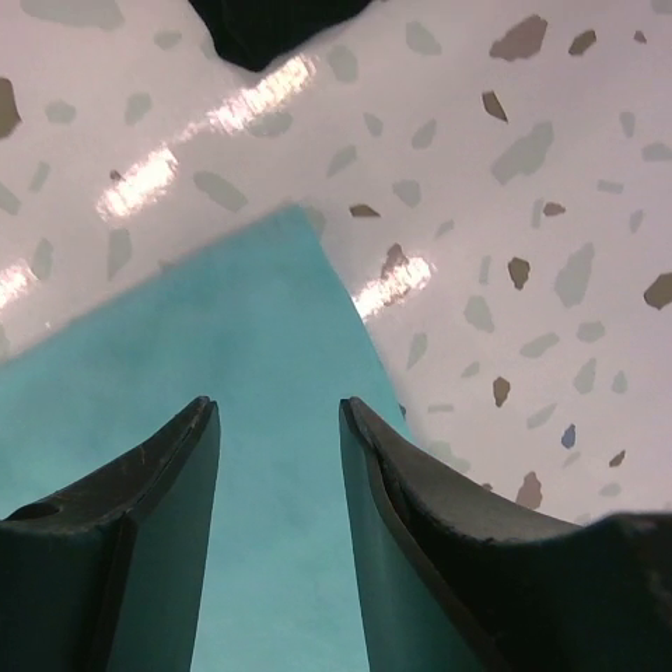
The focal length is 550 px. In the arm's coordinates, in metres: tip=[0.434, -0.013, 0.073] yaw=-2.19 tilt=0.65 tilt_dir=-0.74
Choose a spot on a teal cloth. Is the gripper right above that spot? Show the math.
Teal cloth: pixel (251, 325)
Where the gripper would land: (264, 354)
Gap right in the image ≈ -0.005 m
Gap up in the image ≈ 0.012 m
Image right, in the arm's axes = (cos(yaw), sin(yaw)) = (cos(-2.19), sin(-2.19)) = (-0.580, -0.814)
Image up, in the arm's axes = (-sin(yaw), cos(yaw)) = (0.814, -0.580)
Move = gap right × image right + gap up × image up = -0.005 × (-0.580, -0.814) + 0.012 × (0.814, -0.580) = (0.013, -0.003) m
Goal = tip + move = (0.434, -0.013) + (0.013, -0.003) = (0.447, -0.016) m
Length of the move = √(0.013² + (-0.003)²) = 0.013 m
Lined up (within 0.02 m)? 0.013 < 0.02, so yes
